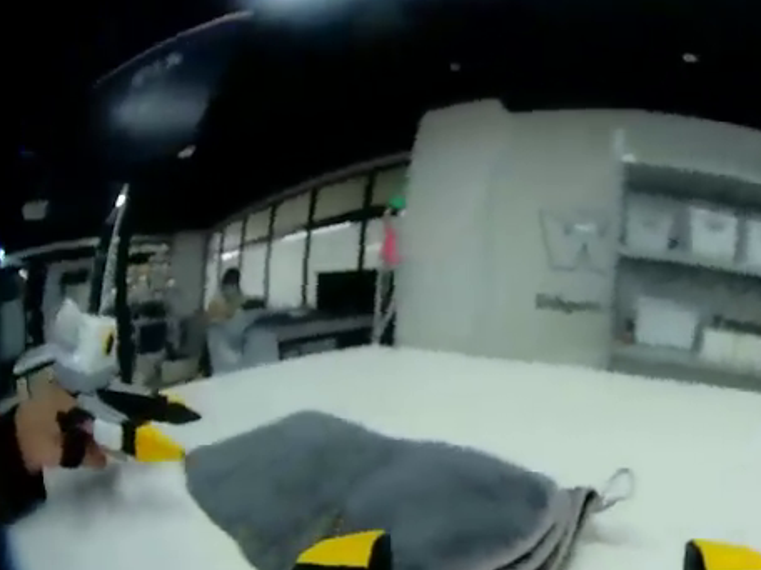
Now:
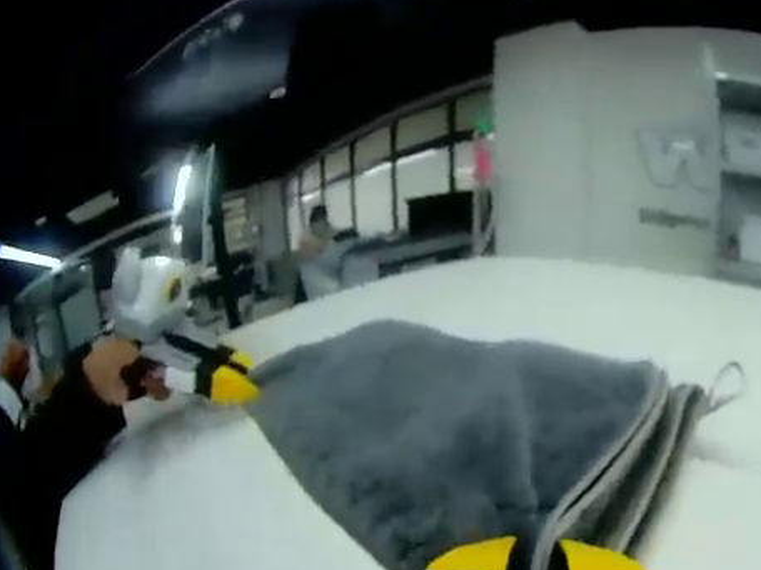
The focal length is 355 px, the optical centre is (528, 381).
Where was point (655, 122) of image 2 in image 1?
[560, 206]
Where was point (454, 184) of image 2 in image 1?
[362, 261]
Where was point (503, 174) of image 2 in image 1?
[408, 254]
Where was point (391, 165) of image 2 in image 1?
[307, 234]
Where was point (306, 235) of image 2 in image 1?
[217, 298]
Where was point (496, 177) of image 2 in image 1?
[401, 258]
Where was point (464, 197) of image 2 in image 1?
[369, 276]
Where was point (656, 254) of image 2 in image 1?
[553, 339]
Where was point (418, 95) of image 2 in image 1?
[341, 164]
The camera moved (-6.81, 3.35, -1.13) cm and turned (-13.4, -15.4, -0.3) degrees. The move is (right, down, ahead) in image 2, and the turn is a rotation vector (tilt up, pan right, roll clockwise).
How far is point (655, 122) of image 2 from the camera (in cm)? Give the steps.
Same point in image 1: (560, 206)
Lens distortion: too large to triangulate
Depth by eye ≈ 191.3 cm
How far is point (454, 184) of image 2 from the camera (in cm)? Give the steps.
Same point in image 1: (362, 261)
Lens distortion: too large to triangulate
Depth by eye ≈ 351.4 cm
